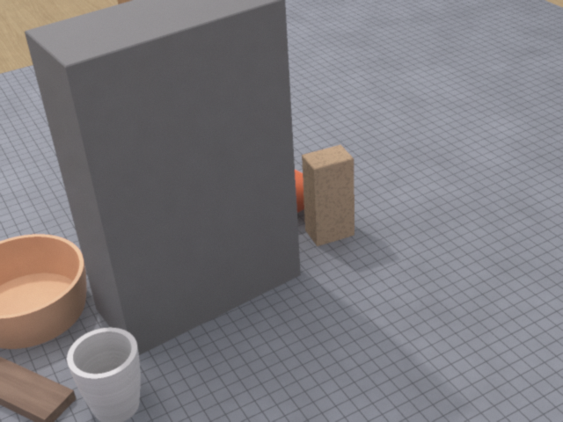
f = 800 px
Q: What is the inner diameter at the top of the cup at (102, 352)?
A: 4 centimeters
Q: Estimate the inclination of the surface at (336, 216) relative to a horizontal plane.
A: 90 deg
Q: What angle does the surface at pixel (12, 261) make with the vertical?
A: 9 deg
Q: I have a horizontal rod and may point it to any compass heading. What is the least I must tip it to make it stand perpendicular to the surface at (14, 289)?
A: 90 deg
